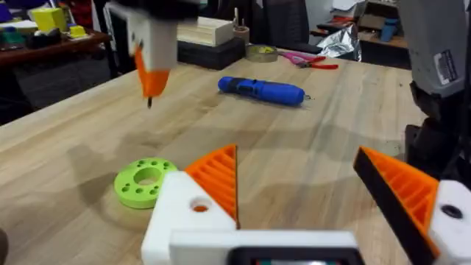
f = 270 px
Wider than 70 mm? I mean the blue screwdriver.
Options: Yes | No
No

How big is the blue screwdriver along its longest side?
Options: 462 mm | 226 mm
226 mm

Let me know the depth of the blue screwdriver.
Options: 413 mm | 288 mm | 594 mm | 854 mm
594 mm

